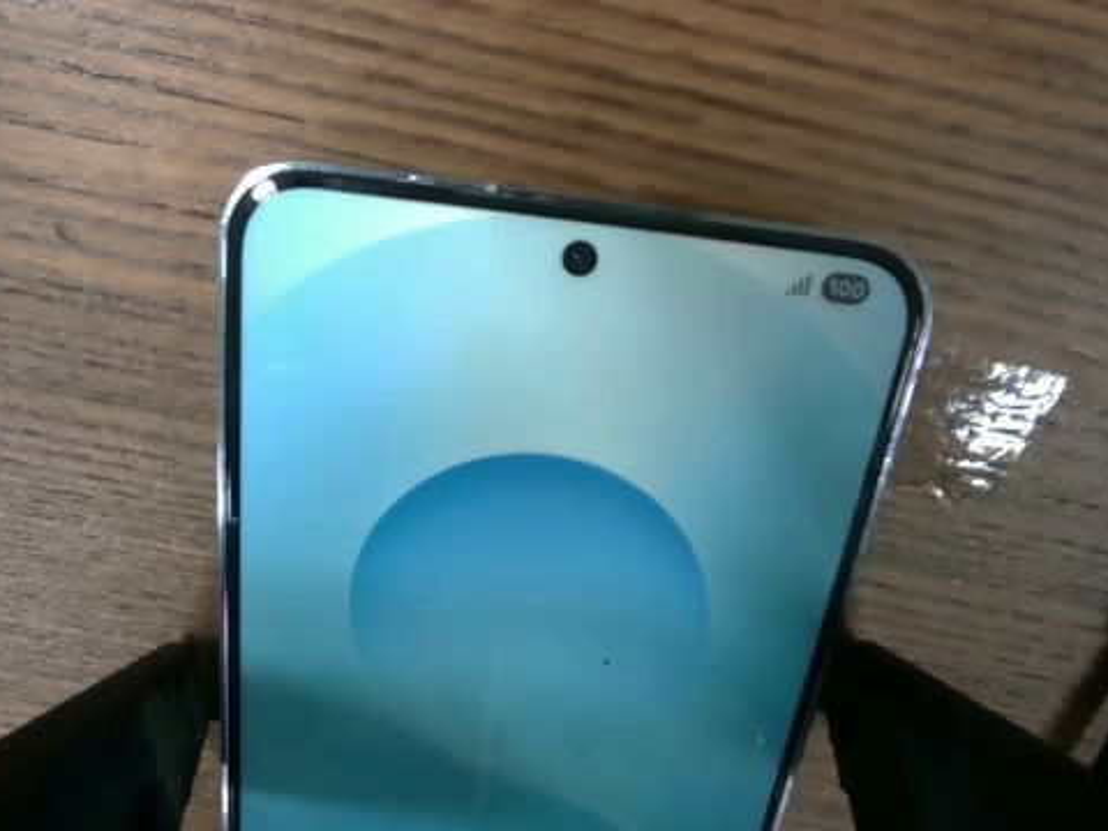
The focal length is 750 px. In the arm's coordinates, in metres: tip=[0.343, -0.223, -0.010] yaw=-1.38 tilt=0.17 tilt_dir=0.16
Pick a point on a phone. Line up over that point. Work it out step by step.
Phone: pixel (564, 393)
Going straight down, the gripper lands at: (519, 683)
Gap right in the image ~ 0.005 m
Gap up in the image ~ 0.040 m
Image right, in the arm's axes = (cos(yaw), sin(yaw)) = (cos(-1.38), sin(-1.38)) = (0.190, -0.982)
Image up, in the arm's axes = (-sin(yaw), cos(yaw)) = (0.982, 0.190)
Move = gap right * image right + gap up * image up = 0.005 * (0.190, -0.982) + 0.040 * (0.982, 0.190) = (0.040, 0.003) m
New position = tip + move = (0.343, -0.223) + (0.040, 0.003) = (0.383, -0.220) m
Distance to move = sqrt(0.040**2 + 0.003**2) = 0.040 m
Lined up before the move (within 0.02 m)? 0.040 >= 0.02, so no
